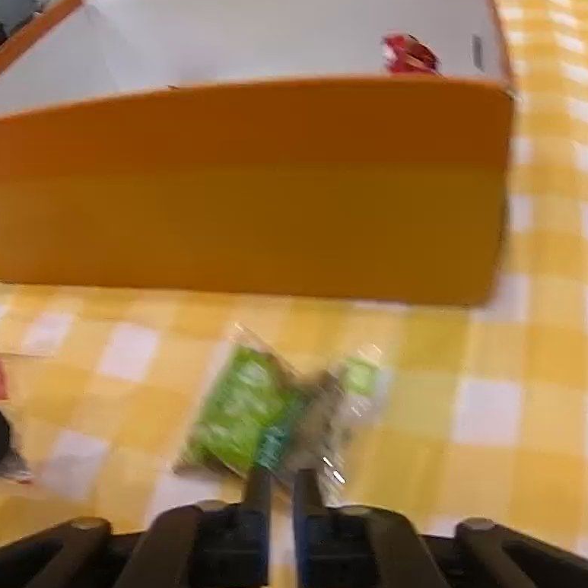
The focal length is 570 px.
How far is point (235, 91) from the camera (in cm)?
18.8
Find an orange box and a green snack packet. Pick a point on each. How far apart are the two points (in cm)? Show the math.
Orange box: pixel (207, 124), depth ≈ 20.2 cm
Green snack packet: pixel (249, 395), depth ≈ 21.8 cm
Difference across the image ≈ 10.4 cm
Depth difference = 21.8 - 20.2 = 1.6 cm
Straight-line distance = √(difference across the image² + depth difference²) = √(10.4² + 1.6²) = 10.5 cm
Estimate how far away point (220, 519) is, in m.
0.100
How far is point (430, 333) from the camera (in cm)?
24.8
